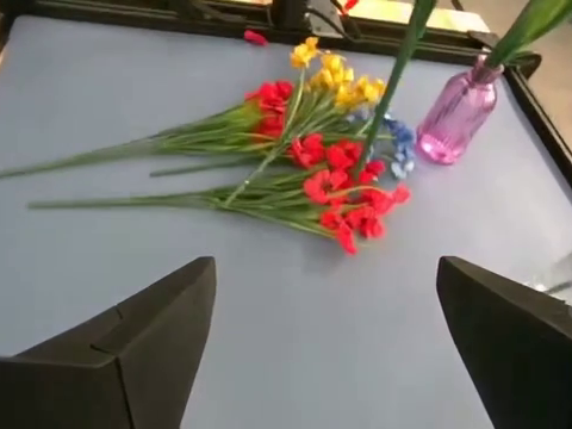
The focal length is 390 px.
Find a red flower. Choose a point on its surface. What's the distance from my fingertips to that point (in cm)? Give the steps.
Where the fingertips would meet: at (339, 278), depth ≈ 10.9 cm
Red flower: at (327, 180), depth ≈ 38.4 cm
Ahead = object depth - fingertip depth = 38.4 - 10.9 = 27.5 cm
Right of the fingertips ≈ 1.4 cm
Down from the fingertips ≈ -5.0 cm
Total distance = √(ahead² + right² + down²) = √(27.5² + 1.4² + (-5.0)²) = 28.0 cm
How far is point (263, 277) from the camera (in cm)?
35.8
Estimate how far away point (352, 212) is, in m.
0.39
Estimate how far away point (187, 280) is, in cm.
8.7
